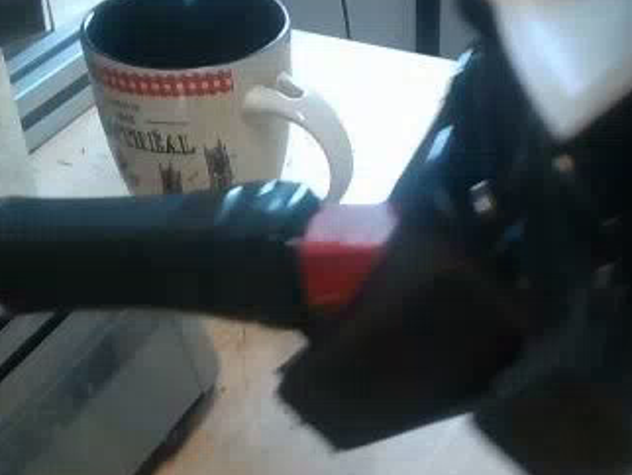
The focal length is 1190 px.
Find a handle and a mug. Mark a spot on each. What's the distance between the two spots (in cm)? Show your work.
Handle: pixel (289, 101), depth ≈ 45.6 cm
Mug: pixel (189, 75), depth ≈ 44.2 cm
Difference in the image plane ≈ 3.6 cm
Depth difference = 45.6 − 44.2 = 1.4 cm
Straight-line distance = √(difference in the image plane² + depth difference²) = √(3.6² + 1.4²) = 3.9 cm
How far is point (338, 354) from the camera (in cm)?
23.4
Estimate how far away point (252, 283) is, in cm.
25.1
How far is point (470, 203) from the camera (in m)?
0.20
